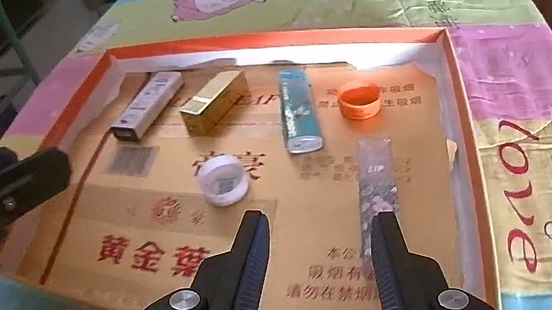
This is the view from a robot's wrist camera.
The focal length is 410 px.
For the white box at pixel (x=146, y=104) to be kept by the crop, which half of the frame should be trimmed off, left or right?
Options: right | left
right
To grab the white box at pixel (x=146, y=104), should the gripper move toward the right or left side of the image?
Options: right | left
left
